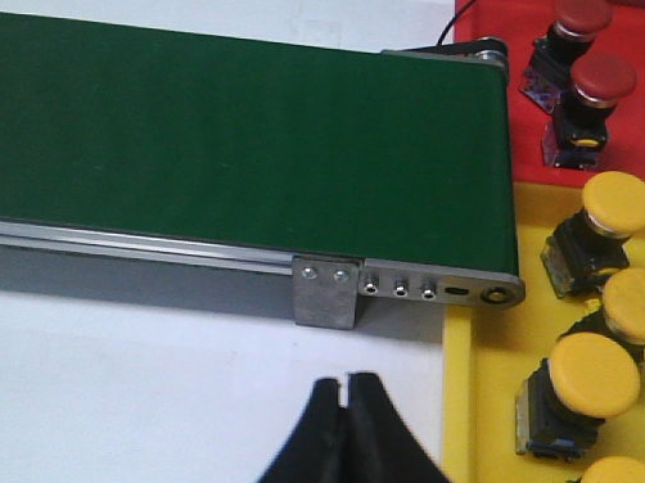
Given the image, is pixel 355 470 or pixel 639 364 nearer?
pixel 355 470

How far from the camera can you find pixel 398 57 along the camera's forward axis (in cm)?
38.5

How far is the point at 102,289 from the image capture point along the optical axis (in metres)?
0.37

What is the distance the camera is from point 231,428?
12.85 inches

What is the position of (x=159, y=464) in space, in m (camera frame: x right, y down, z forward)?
(-0.080, 0.110, 0.315)

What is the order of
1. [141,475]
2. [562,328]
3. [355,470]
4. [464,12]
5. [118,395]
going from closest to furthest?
[355,470], [141,475], [118,395], [562,328], [464,12]

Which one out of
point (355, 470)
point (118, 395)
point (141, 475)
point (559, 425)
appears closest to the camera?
point (355, 470)

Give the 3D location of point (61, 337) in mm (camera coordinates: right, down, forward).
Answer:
(-143, 53, 354)

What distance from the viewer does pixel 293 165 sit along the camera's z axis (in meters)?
0.34

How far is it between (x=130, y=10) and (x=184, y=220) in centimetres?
27.9

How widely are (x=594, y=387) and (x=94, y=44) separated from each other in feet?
1.07

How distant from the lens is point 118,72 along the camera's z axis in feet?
1.21

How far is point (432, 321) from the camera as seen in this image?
1.195ft

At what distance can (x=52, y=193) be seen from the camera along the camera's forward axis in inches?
12.60

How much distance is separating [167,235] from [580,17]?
29.3cm

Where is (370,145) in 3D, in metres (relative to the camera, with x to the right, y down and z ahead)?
(0.026, -0.052, 0.345)

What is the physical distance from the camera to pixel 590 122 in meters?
0.39

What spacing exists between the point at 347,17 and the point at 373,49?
0.04m

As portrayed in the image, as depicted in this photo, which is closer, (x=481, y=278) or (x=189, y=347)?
(x=481, y=278)

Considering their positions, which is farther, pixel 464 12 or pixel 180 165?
pixel 464 12

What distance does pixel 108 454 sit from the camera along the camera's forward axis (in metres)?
0.32

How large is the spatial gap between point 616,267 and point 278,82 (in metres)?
0.21

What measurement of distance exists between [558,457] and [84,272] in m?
0.28
